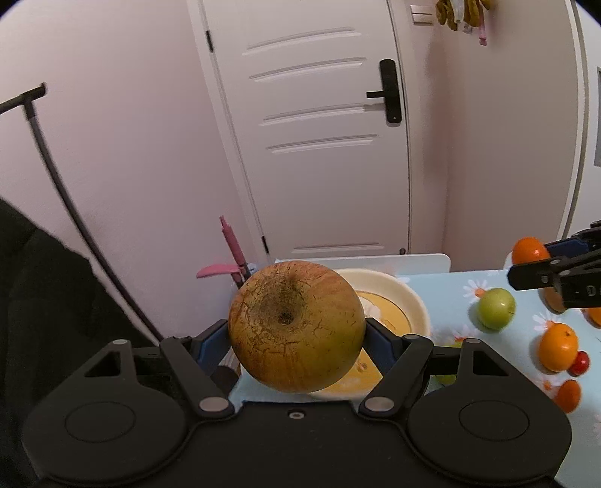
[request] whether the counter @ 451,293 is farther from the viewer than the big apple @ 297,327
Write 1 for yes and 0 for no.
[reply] 1
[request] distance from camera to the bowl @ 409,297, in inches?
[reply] 13.4 in.
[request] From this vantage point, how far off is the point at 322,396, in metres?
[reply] 0.255 m.
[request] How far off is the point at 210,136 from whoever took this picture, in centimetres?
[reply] 107.4 cm.
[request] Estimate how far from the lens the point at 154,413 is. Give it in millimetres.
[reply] 52 mm.
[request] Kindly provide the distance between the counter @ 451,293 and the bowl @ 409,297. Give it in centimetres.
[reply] 8.3 cm.
